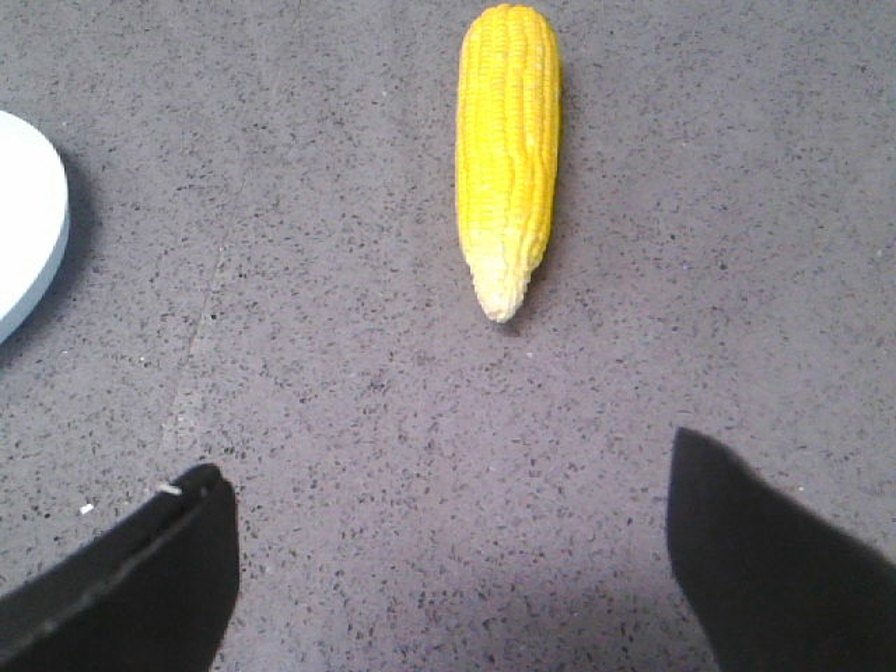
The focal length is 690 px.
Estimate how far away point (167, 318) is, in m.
0.313
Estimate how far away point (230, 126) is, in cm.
38.0
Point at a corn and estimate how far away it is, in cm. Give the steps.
Position in the image: (508, 90)
Endpoints: (455, 161), (556, 164)
Span in pixels = √((556 − 455)² + (164 − 161)²) = 101 px
True span ≈ 4.6 cm
Distance from the camera = focal length × true span ÷ span in pixels = 690 × 4.6 ÷ 101 = 31.4 cm
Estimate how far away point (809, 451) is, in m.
0.274
